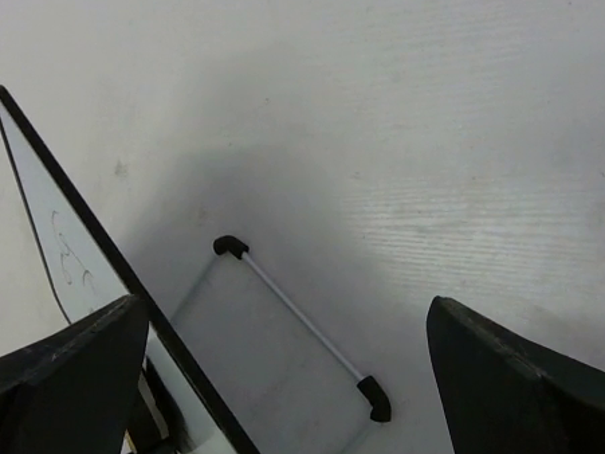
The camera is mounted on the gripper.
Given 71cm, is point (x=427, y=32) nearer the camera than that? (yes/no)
Yes.
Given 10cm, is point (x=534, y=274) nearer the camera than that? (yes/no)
No.
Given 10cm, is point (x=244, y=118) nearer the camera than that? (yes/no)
No.
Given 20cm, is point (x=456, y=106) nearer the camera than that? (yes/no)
No.
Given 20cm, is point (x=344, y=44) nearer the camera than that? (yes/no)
No.
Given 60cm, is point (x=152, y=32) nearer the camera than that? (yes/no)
Yes.
